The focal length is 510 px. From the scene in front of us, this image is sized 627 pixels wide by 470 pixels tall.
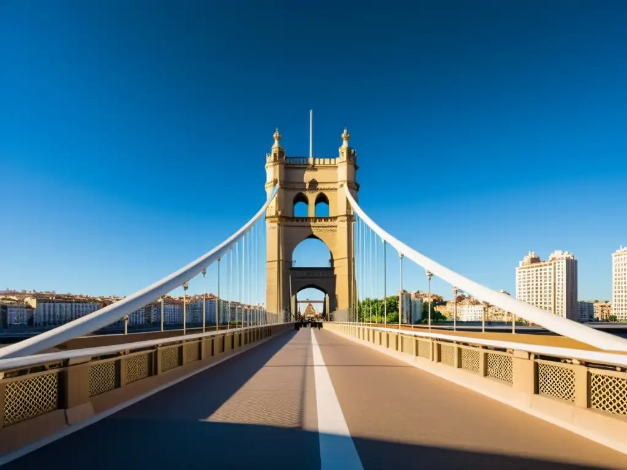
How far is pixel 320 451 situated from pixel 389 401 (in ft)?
8.26

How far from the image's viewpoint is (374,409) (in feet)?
19.0

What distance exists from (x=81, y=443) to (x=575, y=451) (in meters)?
4.02

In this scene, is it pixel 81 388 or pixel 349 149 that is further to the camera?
pixel 349 149

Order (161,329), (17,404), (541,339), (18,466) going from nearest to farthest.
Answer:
(18,466) < (17,404) < (161,329) < (541,339)

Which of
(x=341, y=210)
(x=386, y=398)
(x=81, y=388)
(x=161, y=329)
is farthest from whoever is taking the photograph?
(x=341, y=210)

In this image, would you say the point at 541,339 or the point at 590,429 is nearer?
the point at 590,429

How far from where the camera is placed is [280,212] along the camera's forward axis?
5350 cm

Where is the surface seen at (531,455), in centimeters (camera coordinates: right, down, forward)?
(169, 171, 394)

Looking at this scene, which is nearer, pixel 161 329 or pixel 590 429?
pixel 590 429

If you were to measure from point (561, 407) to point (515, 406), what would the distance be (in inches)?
34.9

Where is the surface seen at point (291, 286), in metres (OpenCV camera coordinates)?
(-2.52, 5.93, 58.91)

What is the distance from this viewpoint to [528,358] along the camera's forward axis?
19.0 ft

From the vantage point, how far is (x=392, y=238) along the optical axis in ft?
54.0

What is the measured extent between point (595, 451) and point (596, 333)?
4.04ft

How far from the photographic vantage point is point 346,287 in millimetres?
50219

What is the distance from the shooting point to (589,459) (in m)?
3.80

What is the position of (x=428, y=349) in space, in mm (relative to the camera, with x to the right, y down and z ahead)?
(2482, 2469, 10922)

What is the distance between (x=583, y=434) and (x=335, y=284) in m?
53.5

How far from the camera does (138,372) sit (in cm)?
710

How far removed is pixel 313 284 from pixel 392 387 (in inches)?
2004

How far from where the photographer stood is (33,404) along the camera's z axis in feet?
14.7

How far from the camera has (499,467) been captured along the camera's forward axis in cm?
364
